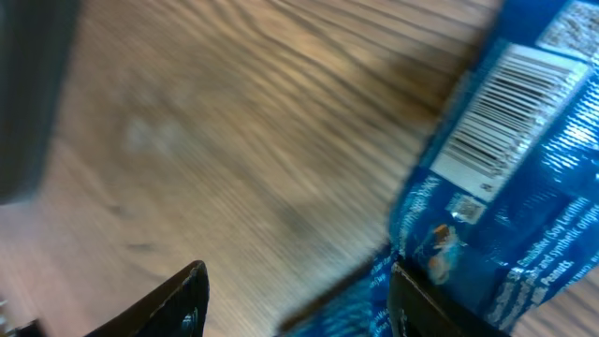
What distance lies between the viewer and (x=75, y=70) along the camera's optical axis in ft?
0.74

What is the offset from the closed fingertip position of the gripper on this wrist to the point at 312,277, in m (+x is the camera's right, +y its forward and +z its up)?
(0.007, 0.044, -0.016)

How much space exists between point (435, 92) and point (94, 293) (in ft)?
0.93

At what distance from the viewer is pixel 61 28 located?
0.21 metres

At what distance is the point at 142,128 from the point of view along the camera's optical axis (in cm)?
19.1

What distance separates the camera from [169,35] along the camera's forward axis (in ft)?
0.56

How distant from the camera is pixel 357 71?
0.393 ft

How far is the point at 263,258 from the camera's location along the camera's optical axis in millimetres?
152

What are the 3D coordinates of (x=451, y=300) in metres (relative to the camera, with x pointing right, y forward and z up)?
(0.034, 0.067, -0.030)

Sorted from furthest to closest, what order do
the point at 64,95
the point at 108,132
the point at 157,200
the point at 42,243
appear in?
1. the point at 42,243
2. the point at 64,95
3. the point at 108,132
4. the point at 157,200

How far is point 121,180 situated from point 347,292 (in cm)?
16.9

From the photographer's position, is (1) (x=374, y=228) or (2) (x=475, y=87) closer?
(2) (x=475, y=87)

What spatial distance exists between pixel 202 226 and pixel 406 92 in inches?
5.00

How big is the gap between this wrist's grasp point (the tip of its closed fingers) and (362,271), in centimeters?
4.3

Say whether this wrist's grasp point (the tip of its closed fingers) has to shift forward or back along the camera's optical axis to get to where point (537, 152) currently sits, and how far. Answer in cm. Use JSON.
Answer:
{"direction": "back", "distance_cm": 1.9}

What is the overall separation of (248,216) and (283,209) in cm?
2.2

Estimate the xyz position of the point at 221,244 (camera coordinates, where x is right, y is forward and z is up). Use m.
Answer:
(-0.041, 0.166, -0.042)

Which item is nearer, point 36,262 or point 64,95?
point 64,95

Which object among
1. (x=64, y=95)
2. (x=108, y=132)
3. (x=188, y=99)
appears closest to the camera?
(x=188, y=99)

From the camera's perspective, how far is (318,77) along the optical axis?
0.13m

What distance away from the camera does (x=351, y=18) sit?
11.9 centimetres

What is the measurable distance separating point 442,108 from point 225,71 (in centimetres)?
10.3

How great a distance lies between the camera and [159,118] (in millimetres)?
182

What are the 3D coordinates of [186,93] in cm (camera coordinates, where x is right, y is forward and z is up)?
(-6.1, 16.8, 4.1)

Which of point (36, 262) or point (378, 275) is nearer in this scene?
point (378, 275)

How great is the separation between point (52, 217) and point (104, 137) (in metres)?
0.12

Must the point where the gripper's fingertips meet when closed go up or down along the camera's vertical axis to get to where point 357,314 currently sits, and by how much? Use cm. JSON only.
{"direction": "down", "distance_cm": 2.7}
